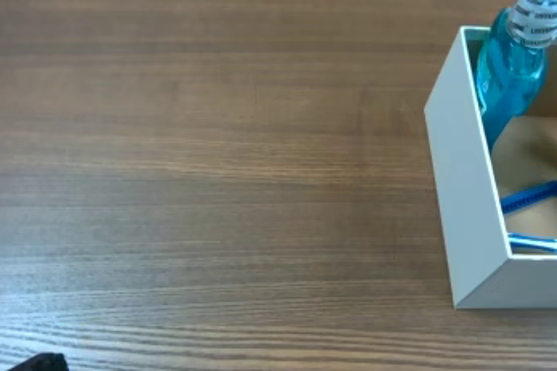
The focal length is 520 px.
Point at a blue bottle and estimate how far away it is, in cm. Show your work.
Position in the image: (527, 26)
Edge pixels: (484, 47), (544, 72)
Size in the image = √((544 - 484)² + (72 - 47)²) = 65 px
True size ≈ 4.2 cm
Depth = focal length · true size / size in the image = 520 · 4.2 / 65 = 33.6 cm
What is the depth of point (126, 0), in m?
0.500
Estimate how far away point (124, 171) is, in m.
0.413
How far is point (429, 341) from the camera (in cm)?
37.3
